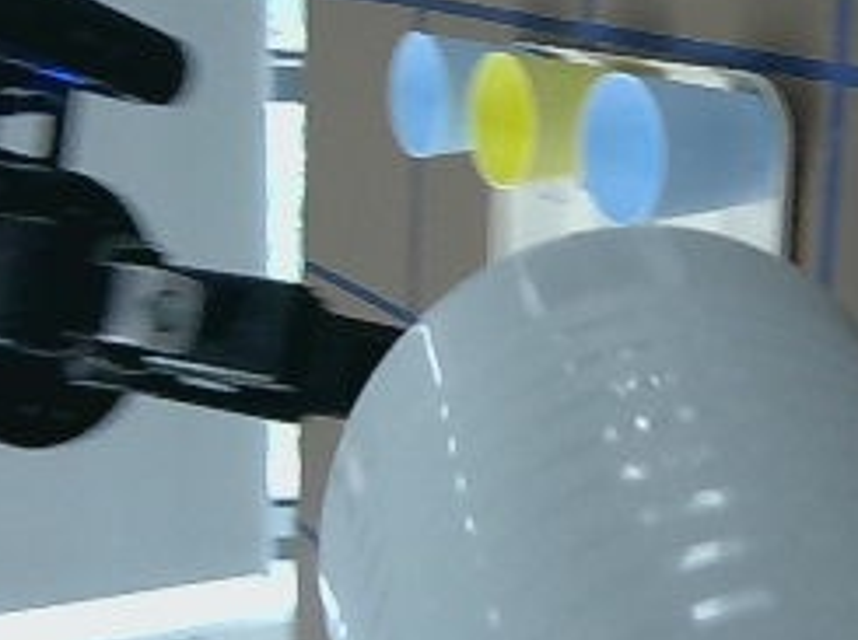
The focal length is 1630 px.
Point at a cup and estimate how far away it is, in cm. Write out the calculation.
Position in the image: (674, 148)
Edges: (583, 148), (775, 148)
Apparent size = 775 − 583 = 192 px
Physical size ≈ 10.0 cm
Distance = focal length × physical size / apparent size = 1630 × 10.0 / 192 = 84.9 cm
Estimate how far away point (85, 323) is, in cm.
36.4
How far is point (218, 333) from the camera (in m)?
0.37
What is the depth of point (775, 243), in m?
0.84
